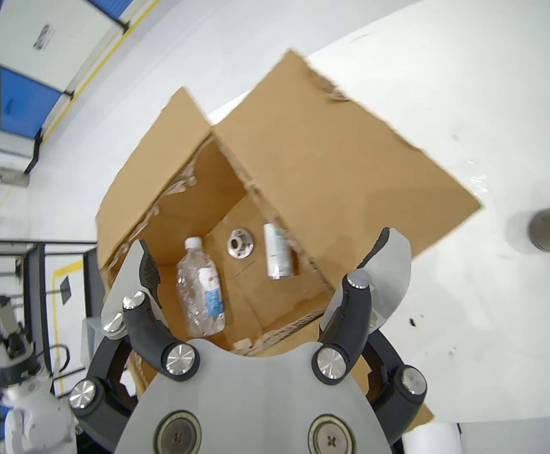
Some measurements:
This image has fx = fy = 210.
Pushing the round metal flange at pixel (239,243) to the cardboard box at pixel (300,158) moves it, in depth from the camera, closer
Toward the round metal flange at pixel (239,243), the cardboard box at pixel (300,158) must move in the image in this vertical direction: down.
